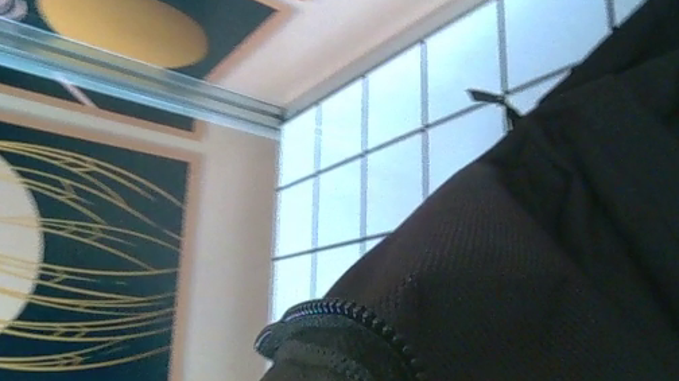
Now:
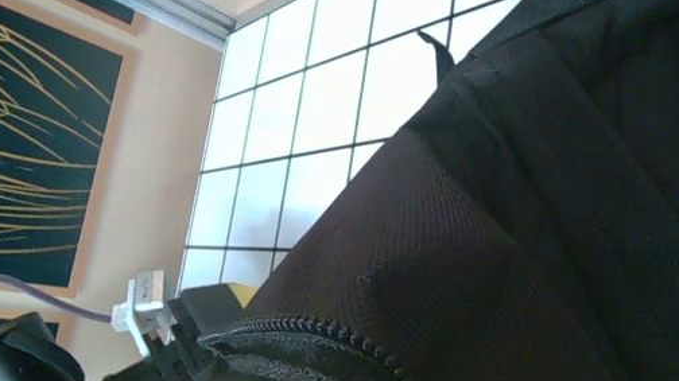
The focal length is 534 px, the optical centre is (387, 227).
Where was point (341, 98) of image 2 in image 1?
[406, 180]
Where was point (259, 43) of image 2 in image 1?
[314, 129]
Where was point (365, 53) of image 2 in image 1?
[425, 134]
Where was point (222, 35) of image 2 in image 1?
[275, 125]
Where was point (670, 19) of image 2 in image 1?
out of view
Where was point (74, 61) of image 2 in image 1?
[149, 175]
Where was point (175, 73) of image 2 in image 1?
[237, 167]
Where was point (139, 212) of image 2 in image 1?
[223, 304]
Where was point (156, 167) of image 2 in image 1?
[233, 259]
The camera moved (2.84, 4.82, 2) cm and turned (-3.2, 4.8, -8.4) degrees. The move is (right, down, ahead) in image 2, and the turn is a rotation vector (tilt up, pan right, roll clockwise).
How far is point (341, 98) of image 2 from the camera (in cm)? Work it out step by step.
Match in image 1: (406, 180)
Lens distortion: small
Corrected for the turn = (406, 180) rotated by (3.2, -4.8, 8.4) degrees = (370, 150)
Parallax in y = 150 - 98 = 52 px
Pixels from centre = 150 - 227 = -77 px
Depth = (focal length · move down - pixels from centre · move ahead) / parallax = (534 · 4.82 - (-77) · 2) / 52 = (2573.88 - (-154)) / 52 = 2727.88 / 52 = 52.5 cm
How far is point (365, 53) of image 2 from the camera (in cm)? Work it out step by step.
Match in image 1: (425, 134)
Lens distortion: small
Corrected for the turn = (425, 134) rotated by (3.2, -4.8, 8.4) degrees = (396, 107)
Parallax in y = 107 - 53 = 54 px
Pixels from centre = 107 - 227 = -120 px
Depth = (focal length · move down - pixels from centre · move ahead) / parallax = (534 · 4.82 - (-120) · 2) / 54 = (2573.88 - (-240)) / 54 = 2813.88 / 54 = 52.1 cm
